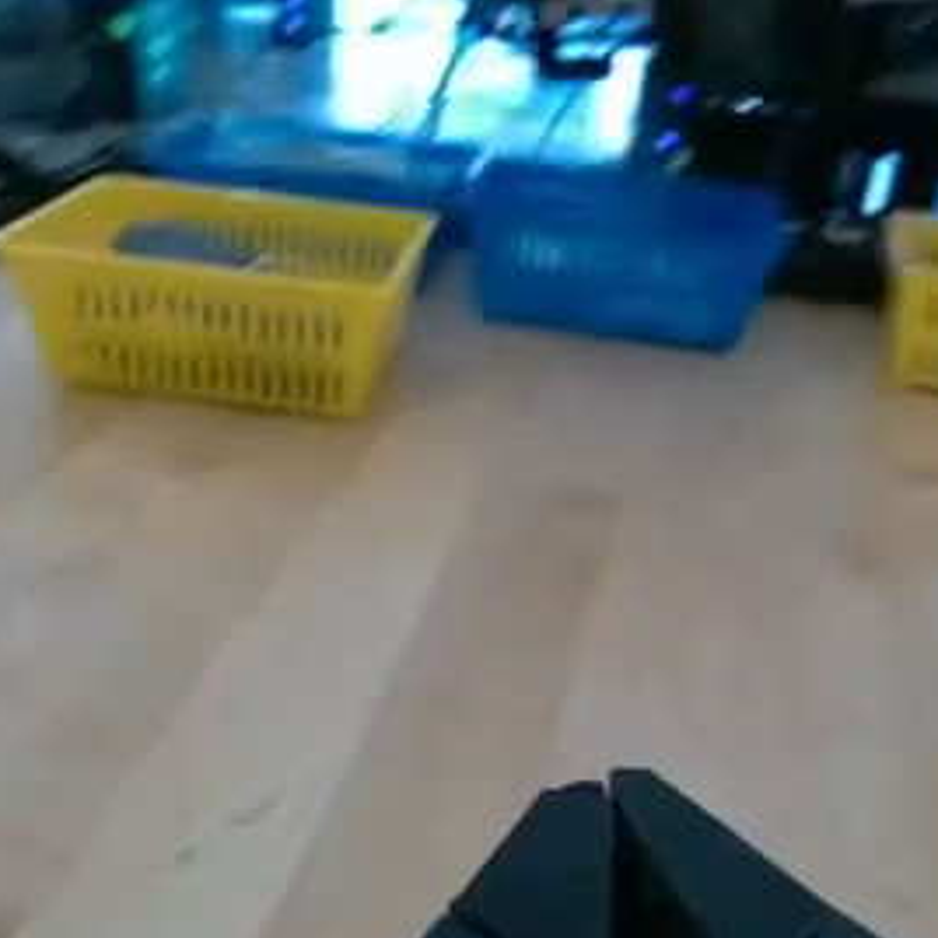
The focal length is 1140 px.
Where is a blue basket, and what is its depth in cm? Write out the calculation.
Pixel: (628, 253)
Edge pixels: (475, 233), (767, 273)
Size in pixels = √((767 - 475)² + (273 - 233)²) = 295 px
Actual size ≈ 13.7 cm
Depth = focal length · actual size / size in pixels = 1140 · 13.7 / 295 = 52.9 cm
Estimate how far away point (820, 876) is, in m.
0.26
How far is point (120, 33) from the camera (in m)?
3.48
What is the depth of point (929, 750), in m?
0.31
